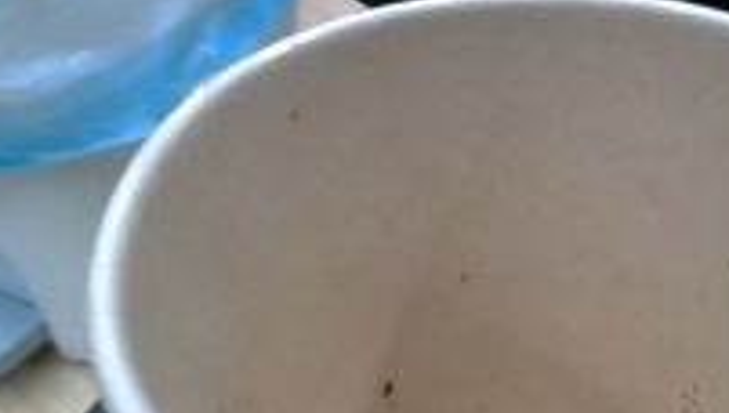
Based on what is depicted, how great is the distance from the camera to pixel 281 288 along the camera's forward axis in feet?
0.31

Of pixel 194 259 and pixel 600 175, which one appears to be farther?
pixel 600 175

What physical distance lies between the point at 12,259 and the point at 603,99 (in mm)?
293

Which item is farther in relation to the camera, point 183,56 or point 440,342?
point 183,56

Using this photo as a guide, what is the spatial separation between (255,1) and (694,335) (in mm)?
212

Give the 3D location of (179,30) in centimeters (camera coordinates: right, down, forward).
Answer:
(-6.0, -5.7, 27.2)

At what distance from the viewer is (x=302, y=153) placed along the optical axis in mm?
93

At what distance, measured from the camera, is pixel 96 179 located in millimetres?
300

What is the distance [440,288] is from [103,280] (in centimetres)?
6.7

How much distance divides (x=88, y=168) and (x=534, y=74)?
9.07 inches

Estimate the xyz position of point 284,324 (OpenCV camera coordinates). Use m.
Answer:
(-0.009, 0.014, 0.096)

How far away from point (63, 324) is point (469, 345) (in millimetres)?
263

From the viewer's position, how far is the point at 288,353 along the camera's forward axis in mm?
98

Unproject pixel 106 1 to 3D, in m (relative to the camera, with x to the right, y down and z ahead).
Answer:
(-0.079, -0.063, 0.263)

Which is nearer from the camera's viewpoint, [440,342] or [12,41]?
[440,342]

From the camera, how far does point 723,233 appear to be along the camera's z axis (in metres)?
0.09

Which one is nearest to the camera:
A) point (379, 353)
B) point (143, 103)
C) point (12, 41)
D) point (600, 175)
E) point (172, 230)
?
point (172, 230)

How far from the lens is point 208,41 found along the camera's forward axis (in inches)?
10.93

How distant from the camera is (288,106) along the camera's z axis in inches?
3.53

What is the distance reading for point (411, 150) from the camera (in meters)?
0.10

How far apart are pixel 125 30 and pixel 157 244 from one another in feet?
0.69

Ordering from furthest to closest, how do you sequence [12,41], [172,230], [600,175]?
[12,41], [600,175], [172,230]

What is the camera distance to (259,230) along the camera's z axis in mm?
90
